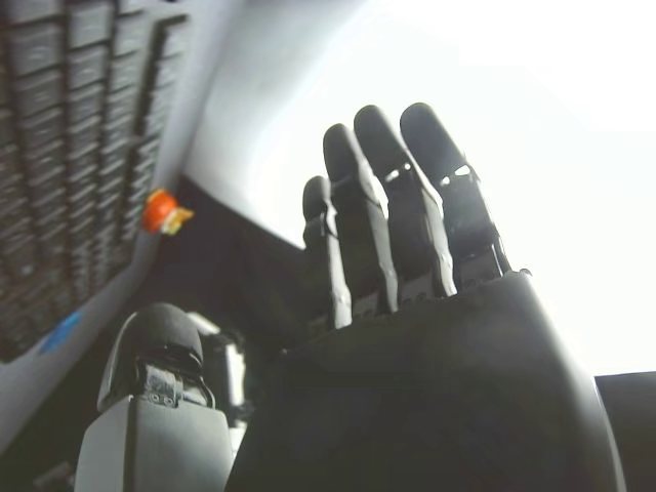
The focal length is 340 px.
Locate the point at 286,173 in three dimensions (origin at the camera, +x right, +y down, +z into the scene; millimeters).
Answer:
(-83, -114, 436)

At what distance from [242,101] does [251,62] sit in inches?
1.81

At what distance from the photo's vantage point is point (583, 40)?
0.937ft

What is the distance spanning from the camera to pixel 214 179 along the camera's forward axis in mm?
460

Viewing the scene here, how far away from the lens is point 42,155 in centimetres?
14.2

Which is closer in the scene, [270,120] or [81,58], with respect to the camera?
[81,58]

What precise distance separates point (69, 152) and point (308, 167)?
289 millimetres

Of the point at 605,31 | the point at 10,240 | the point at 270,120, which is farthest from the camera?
the point at 270,120

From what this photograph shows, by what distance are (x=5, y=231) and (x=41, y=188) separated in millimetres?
28

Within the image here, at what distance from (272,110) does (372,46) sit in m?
0.13

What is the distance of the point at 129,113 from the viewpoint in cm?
17.2

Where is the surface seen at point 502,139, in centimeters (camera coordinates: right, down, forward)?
(16.4, -13.2, 36.5)

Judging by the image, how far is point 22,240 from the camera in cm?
17.4

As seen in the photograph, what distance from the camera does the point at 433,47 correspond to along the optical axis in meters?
0.31

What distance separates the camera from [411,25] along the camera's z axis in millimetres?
302

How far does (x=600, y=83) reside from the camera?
0.31 m

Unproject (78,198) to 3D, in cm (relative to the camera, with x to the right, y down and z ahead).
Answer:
(-15.4, -3.6, 18.9)

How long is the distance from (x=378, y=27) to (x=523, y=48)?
13.1cm

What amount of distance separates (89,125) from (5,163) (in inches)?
1.46

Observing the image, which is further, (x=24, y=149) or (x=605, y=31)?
(x=605, y=31)

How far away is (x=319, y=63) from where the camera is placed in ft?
1.09

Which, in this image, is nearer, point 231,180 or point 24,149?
point 24,149

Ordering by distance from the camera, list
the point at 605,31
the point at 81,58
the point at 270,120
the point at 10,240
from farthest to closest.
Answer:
the point at 270,120, the point at 605,31, the point at 10,240, the point at 81,58
